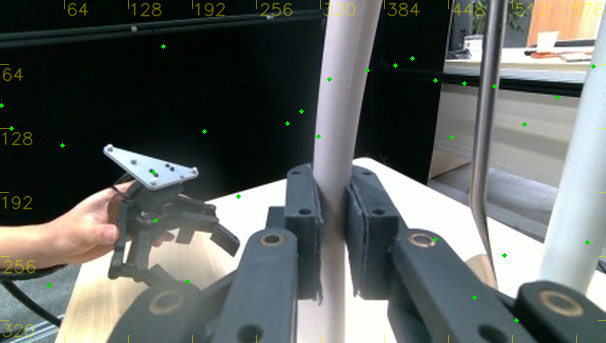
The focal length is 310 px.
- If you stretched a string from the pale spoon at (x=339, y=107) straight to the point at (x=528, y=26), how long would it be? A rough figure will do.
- approximately 423 cm
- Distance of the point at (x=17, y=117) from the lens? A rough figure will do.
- approximately 100 cm
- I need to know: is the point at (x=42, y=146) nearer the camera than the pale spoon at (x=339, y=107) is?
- no
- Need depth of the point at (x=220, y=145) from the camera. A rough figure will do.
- approximately 138 cm
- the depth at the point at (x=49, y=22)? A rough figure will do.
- approximately 97 cm
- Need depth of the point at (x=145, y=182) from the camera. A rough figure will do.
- approximately 30 cm
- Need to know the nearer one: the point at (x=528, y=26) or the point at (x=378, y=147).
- the point at (x=378, y=147)
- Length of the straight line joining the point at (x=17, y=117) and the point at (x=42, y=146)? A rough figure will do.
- approximately 11 cm
